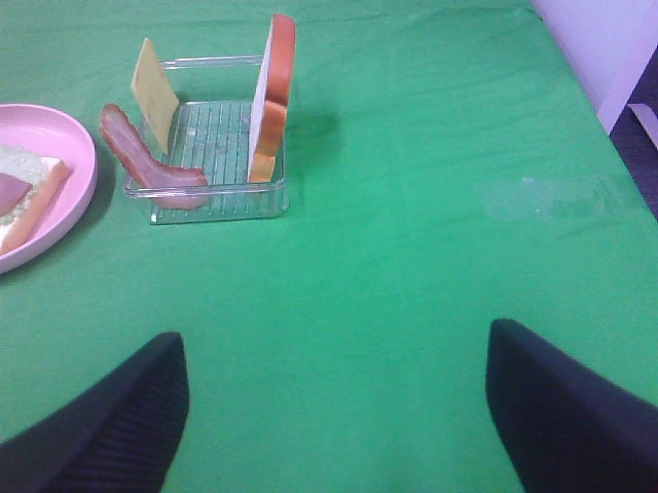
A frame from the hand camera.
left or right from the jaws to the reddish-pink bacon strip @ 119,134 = left
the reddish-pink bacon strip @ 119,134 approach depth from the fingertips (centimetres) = 32.3
